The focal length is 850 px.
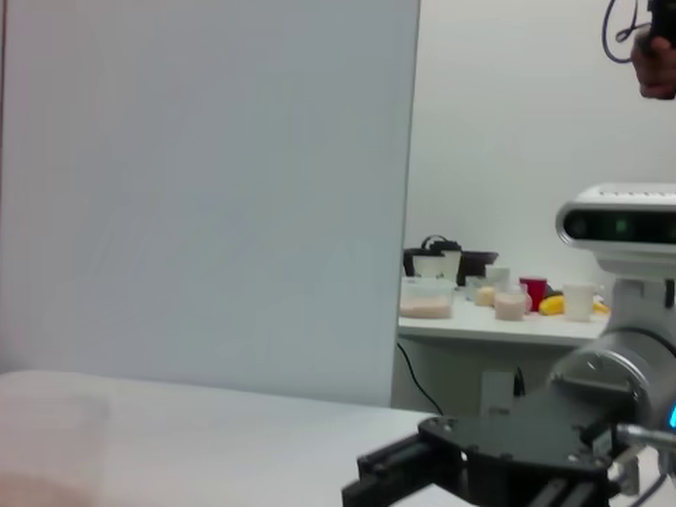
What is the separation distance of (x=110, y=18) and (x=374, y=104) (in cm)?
25.9

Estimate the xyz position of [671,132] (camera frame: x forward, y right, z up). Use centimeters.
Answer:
(249.1, 95.8, 34.8)

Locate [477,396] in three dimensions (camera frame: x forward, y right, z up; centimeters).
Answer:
(204.3, 33.2, -34.3)

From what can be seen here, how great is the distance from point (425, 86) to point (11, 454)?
2.355m

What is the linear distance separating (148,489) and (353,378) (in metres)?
0.282

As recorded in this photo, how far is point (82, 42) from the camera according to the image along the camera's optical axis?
80.1cm

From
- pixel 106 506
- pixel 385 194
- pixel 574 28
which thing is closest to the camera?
pixel 106 506

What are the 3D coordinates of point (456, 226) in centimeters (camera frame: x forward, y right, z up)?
(262.4, 36.2, 8.2)

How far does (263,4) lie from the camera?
0.762m

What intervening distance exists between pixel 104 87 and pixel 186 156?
0.101 meters

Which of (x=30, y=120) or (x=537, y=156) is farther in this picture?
(x=537, y=156)

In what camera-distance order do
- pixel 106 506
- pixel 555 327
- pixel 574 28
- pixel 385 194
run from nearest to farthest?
pixel 106 506
pixel 385 194
pixel 555 327
pixel 574 28

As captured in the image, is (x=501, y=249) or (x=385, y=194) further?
(x=501, y=249)

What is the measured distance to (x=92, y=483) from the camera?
0.386 meters

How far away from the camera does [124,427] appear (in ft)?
2.137

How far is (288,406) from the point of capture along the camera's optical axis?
747 mm

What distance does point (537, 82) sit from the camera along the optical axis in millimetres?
2544

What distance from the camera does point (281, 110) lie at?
2.511 ft

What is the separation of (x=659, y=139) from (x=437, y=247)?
2.354 ft

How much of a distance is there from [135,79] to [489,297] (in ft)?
5.385

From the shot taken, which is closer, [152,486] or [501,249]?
[152,486]

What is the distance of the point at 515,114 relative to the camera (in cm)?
256.4

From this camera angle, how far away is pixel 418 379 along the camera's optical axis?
2068 millimetres
